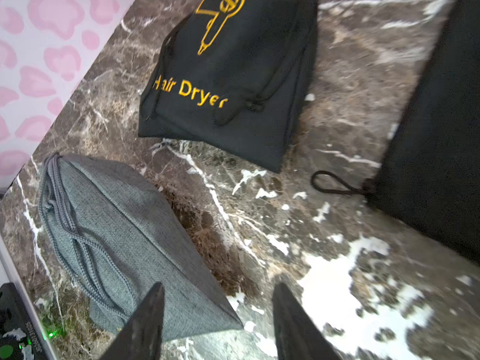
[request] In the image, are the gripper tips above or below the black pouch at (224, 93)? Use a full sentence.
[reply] In the image, the gripper tips are below the black pouch at (224, 93).
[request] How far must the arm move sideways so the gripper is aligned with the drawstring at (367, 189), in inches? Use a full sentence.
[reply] The lateral offset of the drawstring at (367, 189) from the gripper fingertips is 5.1 in right.
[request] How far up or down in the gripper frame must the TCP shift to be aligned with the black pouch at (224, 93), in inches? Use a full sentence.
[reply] The TCP, moving up or down in the end effector's frame to center on the black pouch at (224, 93), needs to go 1.9 in up.
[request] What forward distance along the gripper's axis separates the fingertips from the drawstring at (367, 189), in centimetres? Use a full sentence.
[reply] The approach-axis offset between the TCP and the drawstring at (367, 189) is 10.6 cm.
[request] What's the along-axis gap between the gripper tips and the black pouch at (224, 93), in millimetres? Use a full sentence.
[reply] Counting only the direction the gripper points, the black pouch at (224, 93) is ahead of the jaw tips by 166 mm.
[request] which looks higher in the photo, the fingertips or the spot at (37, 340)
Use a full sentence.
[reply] The fingertips are higher in the photo.
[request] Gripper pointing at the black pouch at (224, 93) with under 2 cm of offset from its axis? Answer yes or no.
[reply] no
